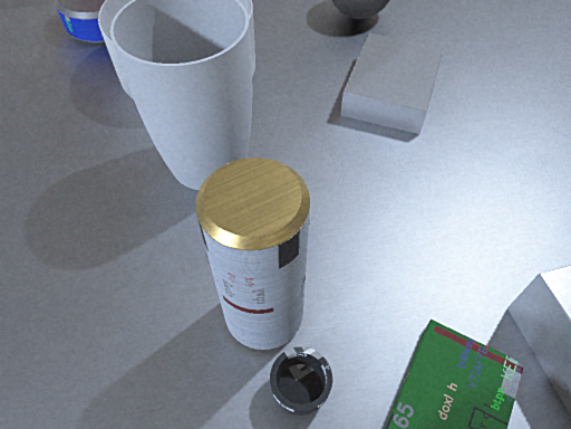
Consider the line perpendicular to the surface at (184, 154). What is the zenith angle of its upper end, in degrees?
84

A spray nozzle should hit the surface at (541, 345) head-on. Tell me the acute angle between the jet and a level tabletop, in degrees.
0

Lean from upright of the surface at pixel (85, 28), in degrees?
0

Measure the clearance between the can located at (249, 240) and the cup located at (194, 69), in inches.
3

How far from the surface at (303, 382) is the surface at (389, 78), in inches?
11

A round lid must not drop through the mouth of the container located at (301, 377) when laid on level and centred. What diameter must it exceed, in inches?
1

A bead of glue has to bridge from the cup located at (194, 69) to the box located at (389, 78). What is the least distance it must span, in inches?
4

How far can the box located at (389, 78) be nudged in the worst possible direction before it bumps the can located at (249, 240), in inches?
7

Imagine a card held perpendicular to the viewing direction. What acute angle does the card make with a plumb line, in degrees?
55

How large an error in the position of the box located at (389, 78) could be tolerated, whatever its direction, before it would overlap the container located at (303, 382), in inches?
9

